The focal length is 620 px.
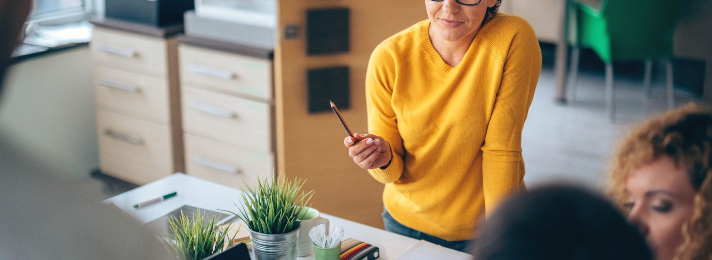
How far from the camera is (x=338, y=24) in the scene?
240 cm

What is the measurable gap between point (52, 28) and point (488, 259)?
11.9 ft

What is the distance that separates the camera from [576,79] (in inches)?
181

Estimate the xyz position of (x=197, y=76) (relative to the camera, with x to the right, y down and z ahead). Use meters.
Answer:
(-0.72, -0.24, 2.84)

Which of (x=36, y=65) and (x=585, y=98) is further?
(x=585, y=98)

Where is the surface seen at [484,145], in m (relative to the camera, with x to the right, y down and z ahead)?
(0.30, 0.04, 1.44)

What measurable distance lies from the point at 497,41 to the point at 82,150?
268 centimetres

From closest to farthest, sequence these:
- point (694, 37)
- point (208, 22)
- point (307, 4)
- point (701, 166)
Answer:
point (701, 166) → point (307, 4) → point (208, 22) → point (694, 37)

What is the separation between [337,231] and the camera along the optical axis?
4.09ft

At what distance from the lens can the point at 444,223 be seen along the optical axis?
4.97 feet

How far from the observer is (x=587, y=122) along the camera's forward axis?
4.15m

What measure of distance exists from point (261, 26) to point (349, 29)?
1.37ft

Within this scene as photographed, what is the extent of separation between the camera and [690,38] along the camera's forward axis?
14.1ft

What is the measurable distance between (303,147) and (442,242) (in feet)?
3.53

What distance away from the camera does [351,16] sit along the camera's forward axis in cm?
242

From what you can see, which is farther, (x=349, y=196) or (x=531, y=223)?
(x=349, y=196)

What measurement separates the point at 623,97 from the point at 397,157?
11.9 ft

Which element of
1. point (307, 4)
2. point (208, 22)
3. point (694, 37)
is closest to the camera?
point (307, 4)

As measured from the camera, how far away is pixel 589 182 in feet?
1.58

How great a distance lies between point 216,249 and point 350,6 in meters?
1.42

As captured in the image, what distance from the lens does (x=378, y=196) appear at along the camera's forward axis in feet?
8.72

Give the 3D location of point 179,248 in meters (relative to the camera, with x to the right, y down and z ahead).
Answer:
(-0.33, 0.22, 1.16)

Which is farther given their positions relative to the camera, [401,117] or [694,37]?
[694,37]
